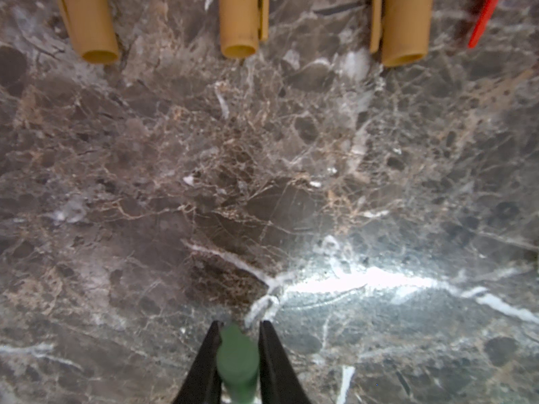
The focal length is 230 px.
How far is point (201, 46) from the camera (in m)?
0.086
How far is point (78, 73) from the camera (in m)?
0.089
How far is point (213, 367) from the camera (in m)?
0.070
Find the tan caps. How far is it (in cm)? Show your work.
Pixel: (240, 31)
Edge pixels: (220, 29), (268, 29)
Size in the image = 268 - 220 = 48 px
Physical size ≈ 1.7 cm
Depth = focal length × physical size / size in the image = 230 × 1.7 / 48 = 8.1 cm
